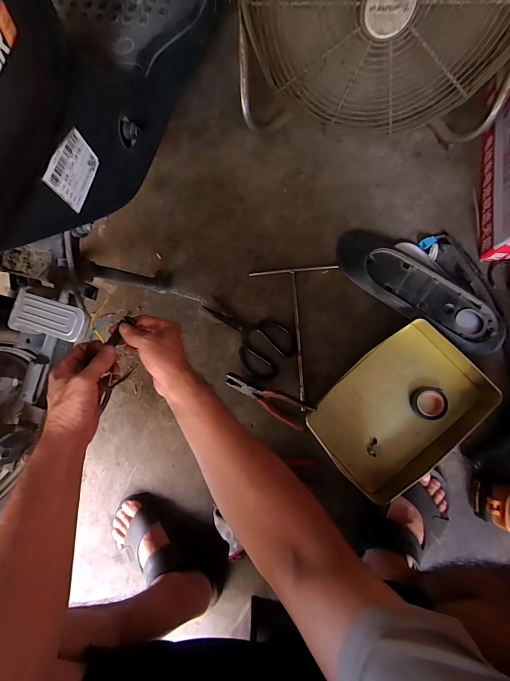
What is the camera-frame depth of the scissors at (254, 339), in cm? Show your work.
Edge pixels: (203, 305), (254, 381)
True size across the view ≈ 19.5 cm
Size in the image = √((254 - 203)² + (381 - 305)²) = 92 px
Focal length ≈ 300 px
Distance from the camera = focal length · true size / size in the image = 300 · 19.5 / 92 = 63.6 cm
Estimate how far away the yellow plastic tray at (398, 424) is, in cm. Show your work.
Edge pixels: (341, 472), (461, 352)
True size across the view ≈ 33.2 cm
Size in the image = √((461 - 341)² + (472 - 352)²) = 170 px
Distance from the camera = focal length · true size / size in the image = 300 · 33.2 / 170 = 58.6 cm
